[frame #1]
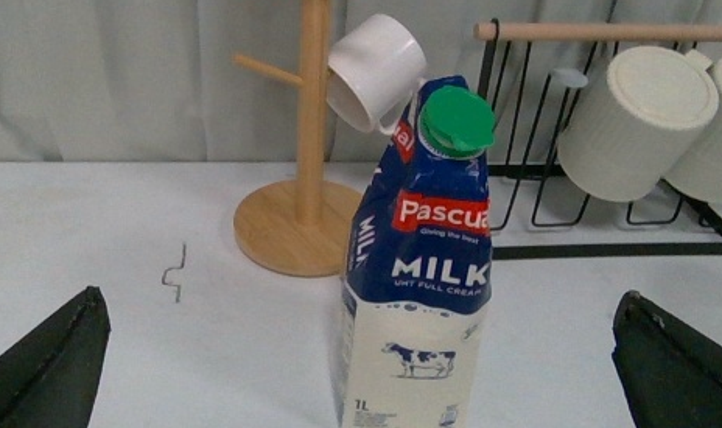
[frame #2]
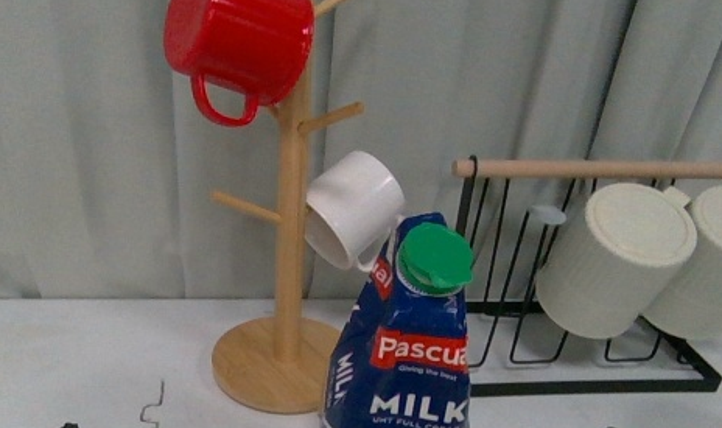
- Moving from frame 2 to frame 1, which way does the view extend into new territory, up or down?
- Down.
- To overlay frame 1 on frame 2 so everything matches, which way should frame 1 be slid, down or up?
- Down.
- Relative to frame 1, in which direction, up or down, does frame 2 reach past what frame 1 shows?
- Up.
